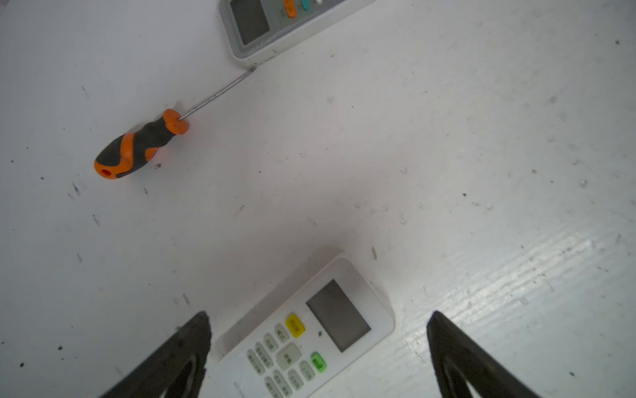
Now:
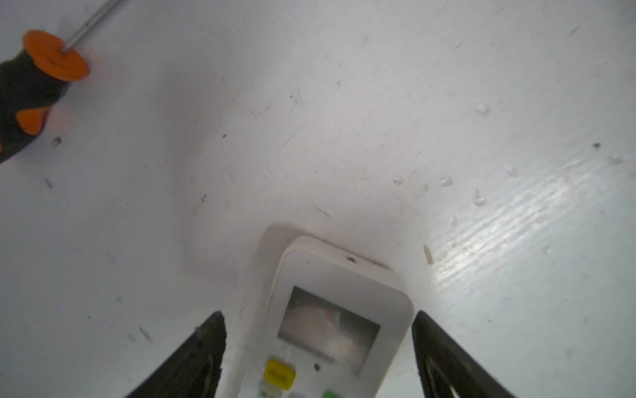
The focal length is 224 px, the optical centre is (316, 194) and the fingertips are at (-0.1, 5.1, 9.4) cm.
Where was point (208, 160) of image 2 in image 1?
[248, 185]
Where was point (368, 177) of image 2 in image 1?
[340, 202]
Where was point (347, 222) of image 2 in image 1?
[327, 229]
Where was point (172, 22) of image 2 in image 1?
[240, 109]
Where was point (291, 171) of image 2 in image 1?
[296, 195]
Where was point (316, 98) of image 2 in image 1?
[313, 155]
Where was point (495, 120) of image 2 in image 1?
[410, 177]
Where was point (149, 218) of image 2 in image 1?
[204, 218]
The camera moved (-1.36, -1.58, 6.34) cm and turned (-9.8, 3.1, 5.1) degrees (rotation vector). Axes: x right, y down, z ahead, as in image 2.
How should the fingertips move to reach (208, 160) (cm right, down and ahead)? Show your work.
In image 1: (248, 185)
Lens distortion: small
Corrected for the turn = (248, 185) rotated by (9.8, -3.1, -5.1) degrees = (231, 152)
Shift in x = 231 - 208 = 23 px
Pixels from centre = 231 - 316 = -85 px
Depth = (focal length · move right - pixels from centre · move ahead) / shift = (224 · (-1.36) - (-85) · 6.34) / 23 = (-304.64 - (-538.9)) / 23 = 234.26 / 23 = 10.2 cm
Right of the camera ≈ -5.0 cm
Down from the camera ≈ -1.4 cm
From the fingertips = (right, down, depth) - fingertips = (-5.0, -1.4, 10.2) - (-0.1, 5.1, 9.4) = (-4.9, -6.5, 0.8) cm
Would the fingertips close on that exact spot? no
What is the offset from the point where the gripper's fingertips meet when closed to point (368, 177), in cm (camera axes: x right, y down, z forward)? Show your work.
In image 1: (340, 202)
Lens distortion: small
Corrected for the turn = (340, 202) rotated by (9.8, -3.1, -5.1) degrees = (327, 162)
Shift in x = 327 - 368 = -41 px
Pixels from centre = 327 - 316 = 11 px
Depth = (focal length · move right - pixels from centre · move ahead) / shift = (224 · (-1.36) - 11 · 6.34) / (-41) = (-304.64 - 69.74) / (-41) = -374.38 / (-41) = 9.1 cm
Right of the camera = (x - centre x) · depth / focal length = (368 - 316) · 9.1 / 224 = 2.1 cm
Down from the camera = (y - centre y) · depth / focal length = (177 - 194) · 9.1 / 224 = -0.7 cm
From the fingertips = (right, down, depth) - fingertips = (2.1, -0.7, 9.1) - (-0.1, 5.1, 9.4) = (2.2, -5.8, -0.3) cm
Would the fingertips close on that exact spot? no
